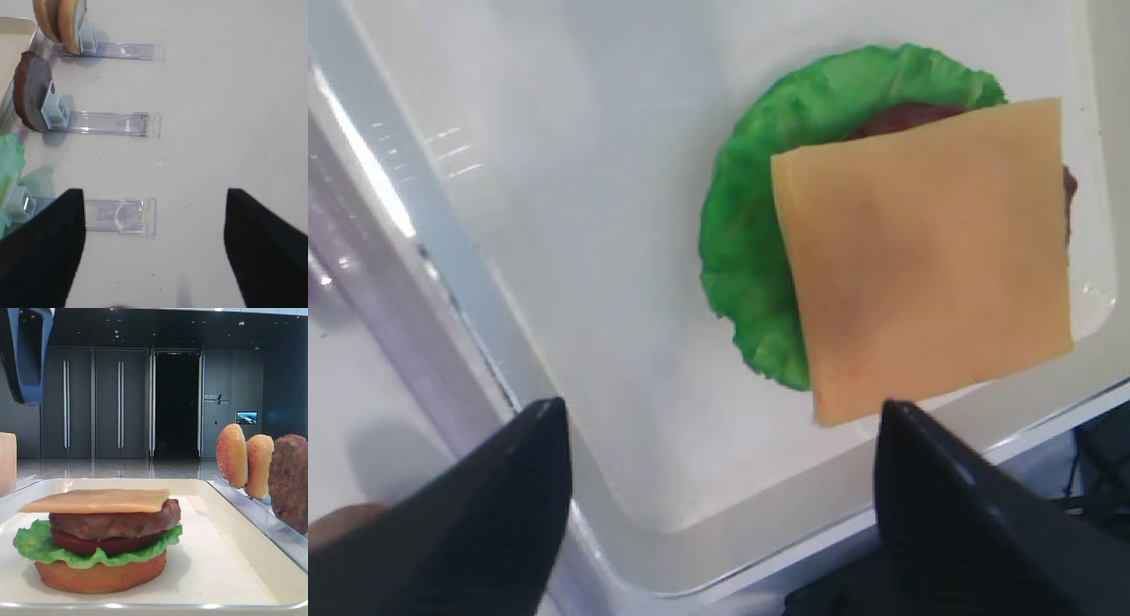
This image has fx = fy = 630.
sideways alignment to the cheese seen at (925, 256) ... right: 0.06m
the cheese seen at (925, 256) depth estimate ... 0.19m
